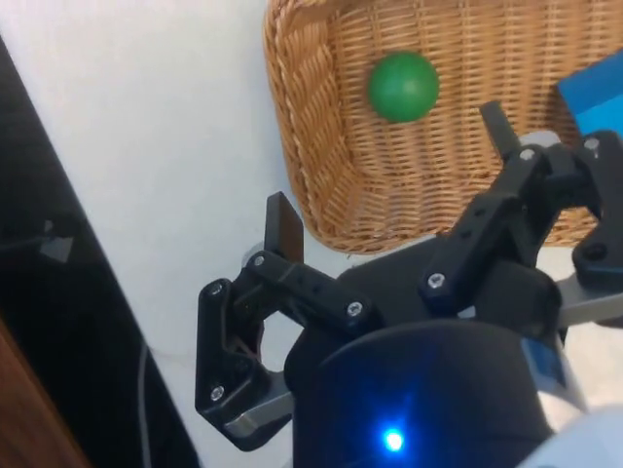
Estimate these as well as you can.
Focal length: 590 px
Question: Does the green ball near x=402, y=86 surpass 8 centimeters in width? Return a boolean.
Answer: False

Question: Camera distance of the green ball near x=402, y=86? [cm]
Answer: 36 centimeters

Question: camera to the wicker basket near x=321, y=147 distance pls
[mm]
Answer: 408 millimeters

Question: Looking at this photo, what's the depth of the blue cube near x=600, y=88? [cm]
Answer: 35 centimeters

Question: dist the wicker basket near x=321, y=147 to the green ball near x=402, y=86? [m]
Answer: 0.07 meters

